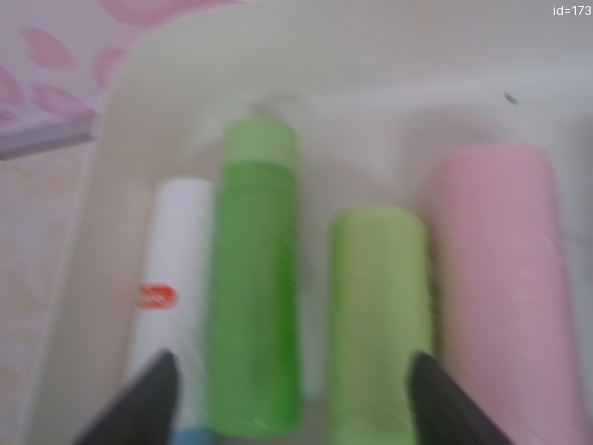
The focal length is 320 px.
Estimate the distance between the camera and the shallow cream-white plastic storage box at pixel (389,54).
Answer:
about 18.0cm
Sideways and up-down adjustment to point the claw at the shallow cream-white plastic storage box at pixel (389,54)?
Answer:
5.5cm to the right; 7.1cm up
